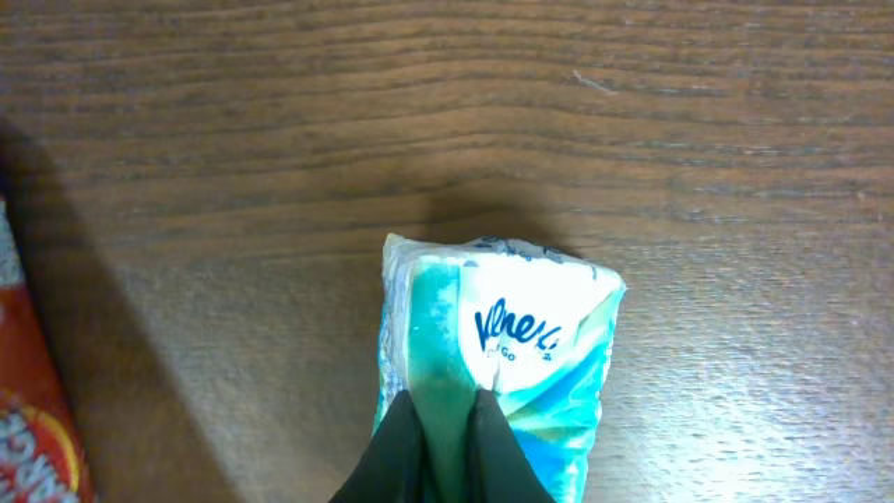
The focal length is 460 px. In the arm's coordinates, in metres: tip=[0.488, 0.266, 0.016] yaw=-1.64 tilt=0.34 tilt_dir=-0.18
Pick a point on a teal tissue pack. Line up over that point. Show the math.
Teal tissue pack: pixel (538, 348)
Going straight down, the gripper lands at: (442, 416)
Gap right in the image ≈ 0.020 m
Gap up in the image ≈ 0.015 m
Image right, in the arm's axes = (cos(yaw), sin(yaw)) = (cos(-1.64), sin(-1.64)) = (-0.069, -0.998)
Image up, in the arm's axes = (-sin(yaw), cos(yaw)) = (0.998, -0.069)
Move = gap right × image right + gap up × image up = 0.020 × (-0.069, -0.998) + 0.015 × (0.998, -0.069) = (0.014, -0.021) m
New position = tip + move = (0.488, 0.266) + (0.014, -0.021) = (0.502, 0.245) m
Length of the move = √(0.014² + (-0.021)²) = 0.025 m
Already lined up (within 0.02 m)? 0.025 ≥ 0.02, so no
